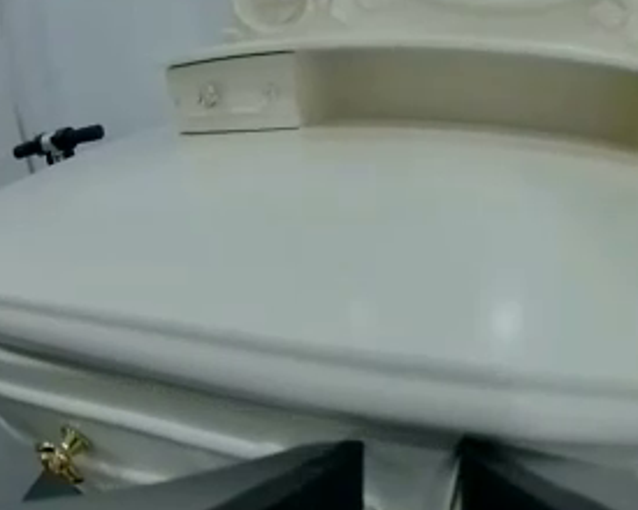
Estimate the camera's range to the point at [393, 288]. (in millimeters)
106
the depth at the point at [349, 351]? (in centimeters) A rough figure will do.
9
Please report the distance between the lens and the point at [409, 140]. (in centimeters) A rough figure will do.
29
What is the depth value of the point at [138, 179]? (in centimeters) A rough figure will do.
24
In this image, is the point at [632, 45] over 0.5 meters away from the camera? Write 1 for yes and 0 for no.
0
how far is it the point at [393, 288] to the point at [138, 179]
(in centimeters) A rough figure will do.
21
